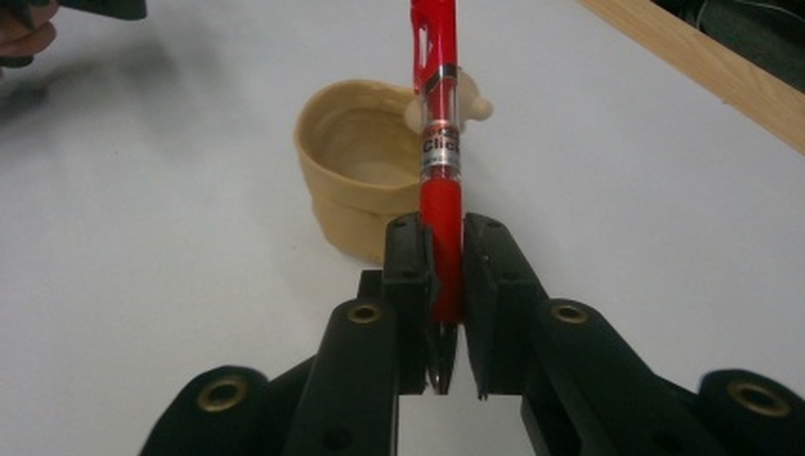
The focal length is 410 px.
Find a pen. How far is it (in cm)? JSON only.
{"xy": [439, 190], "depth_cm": 9.5}
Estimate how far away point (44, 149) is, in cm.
28.5
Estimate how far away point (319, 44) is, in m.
0.350
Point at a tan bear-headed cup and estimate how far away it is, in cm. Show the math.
Location: (354, 137)
Edges: (356, 80), (356, 257)
Size in pixels = 257 − 80 = 177 px
Physical size ≈ 9.2 cm
Distance = focal length × physical size / size in pixels = 410 × 9.2 / 177 = 21.3 cm
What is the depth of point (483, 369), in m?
0.078
